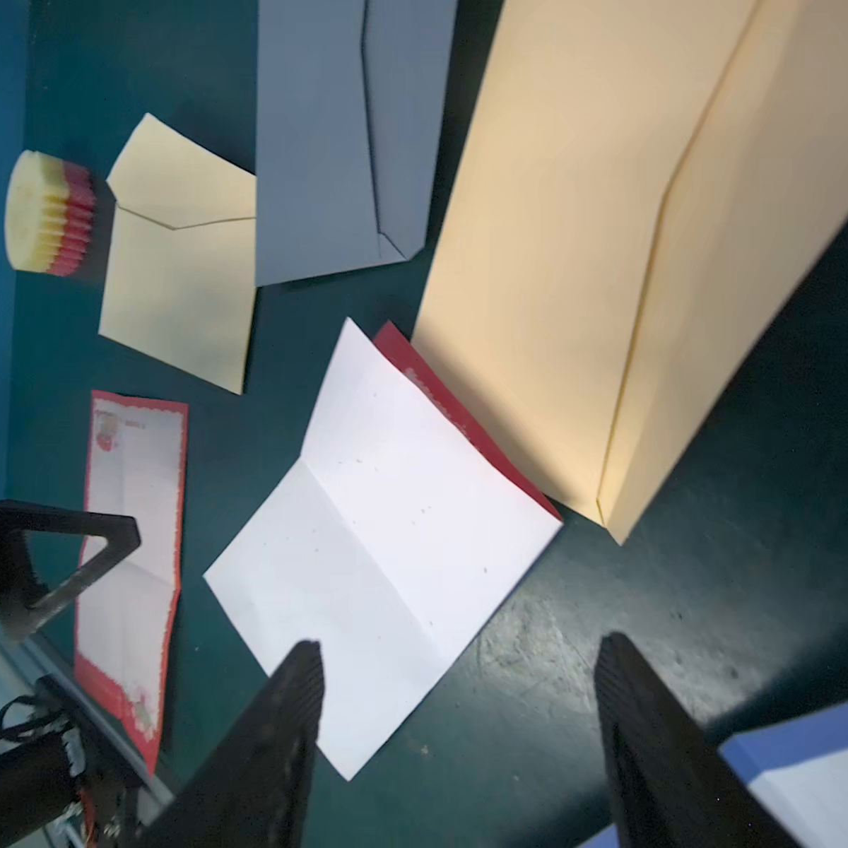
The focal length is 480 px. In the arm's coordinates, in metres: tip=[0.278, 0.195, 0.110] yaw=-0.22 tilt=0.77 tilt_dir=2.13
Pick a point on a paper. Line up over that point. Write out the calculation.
Paper: pixel (379, 557)
Spot straight below the gripper: (596, 559)
Error right in the picture ≈ -0.105 m
Error up in the picture ≈ -0.015 m
Picture right, in the arm's axes = (cos(yaw), sin(yaw)) = (cos(-0.22), sin(-0.22)) = (0.976, -0.218)
Picture up, in the arm's axes = (-sin(yaw), cos(yaw)) = (0.218, 0.976)
Move = error right × picture right + error up × picture up = -0.105 × (0.976, -0.218) + (-0.015) × (0.218, 0.976) = (-0.106, 0.008) m
Goal = tip + move = (0.278, 0.195) + (-0.106, 0.008) = (0.172, 0.203) m
Length of the move = √((-0.106)² + 0.008²) = 0.106 m
Already lined up (within 0.02 m)? 0.106 ≥ 0.02, so no
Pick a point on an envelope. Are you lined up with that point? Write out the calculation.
Envelope: pixel (676, 151)
Spot straight below the gripper: (596, 559)
Error right in the picture ≈ 0.030 m
Error up in the picture ≈ 0.135 m
Picture right, in the arm's axes = (cos(yaw), sin(yaw)) = (cos(-0.22), sin(-0.22)) = (0.976, -0.218)
Picture up, in the arm's axes = (-sin(yaw), cos(yaw)) = (0.218, 0.976)
Move = error right × picture right + error up × picture up = 0.030 × (0.976, -0.218) + 0.135 × (0.218, 0.976) = (0.059, 0.125) m
Goal = tip + move = (0.278, 0.195) + (0.059, 0.125) = (0.337, 0.320) m
Length of the move = √(0.059² + 0.125²) = 0.138 m
Lined up (within 0.02 m)? 0.138 ≥ 0.02, so no
